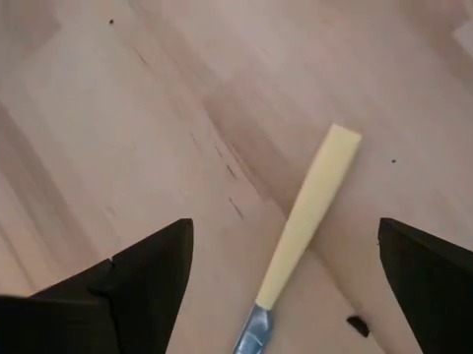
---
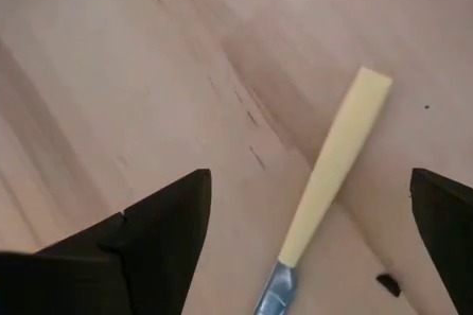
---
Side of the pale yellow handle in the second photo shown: right.
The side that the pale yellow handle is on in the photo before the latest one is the right.
